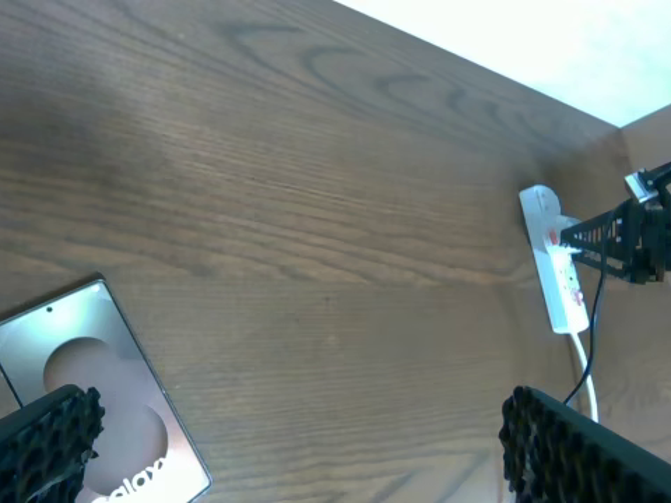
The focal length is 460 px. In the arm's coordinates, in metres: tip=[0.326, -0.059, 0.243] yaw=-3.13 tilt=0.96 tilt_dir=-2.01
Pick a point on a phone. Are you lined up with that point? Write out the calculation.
Phone: at (65, 343)
Where the gripper would land, going straight down: (94, 421)
Error right in the picture ≈ -0.026 m
Error up in the picture ≈ 0.046 m
Picture right, in the arm's axes = (cos(yaw), sin(yaw)) = (cos(-3.13), sin(-3.13)) = (-1.000, -0.012)
Picture up, in the arm's axes = (-sin(yaw), cos(yaw)) = (0.012, -1.000)
Move = error right × picture right + error up × picture up = -0.026 × (-1.000, -0.012) + 0.046 × (0.012, -1.000) = (0.027, -0.046) m
New position = tip + move = (0.326, -0.059) + (0.027, -0.046) = (0.353, -0.105) m
Distance to move = √(0.027² + (-0.046)²) = 0.053 m
Lined up (within 0.02 m)? 0.053 ≥ 0.02, so no
